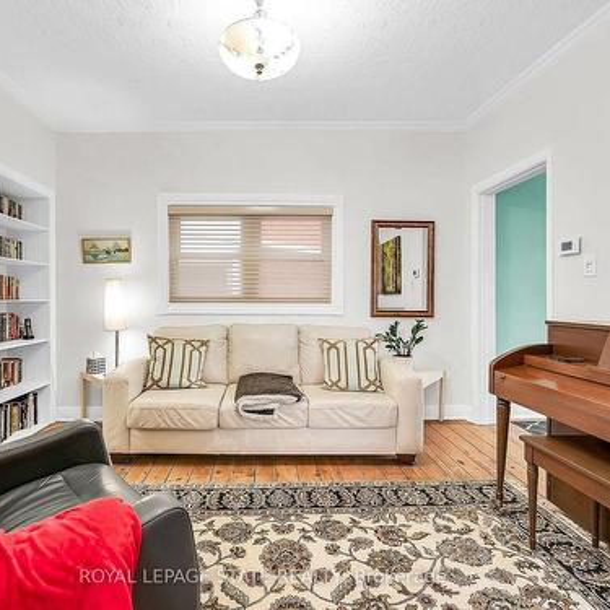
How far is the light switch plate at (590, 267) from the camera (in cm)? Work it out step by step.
Edge pixels: (590, 254), (590, 277)
Physical size ≈ 12.1 cm
Apparent size = 277 - 254 = 23 px
Focal length ≈ 430 px
Depth = focal length * physical size / apparent size = 430 * 12.1 / 23 = 226.2 cm
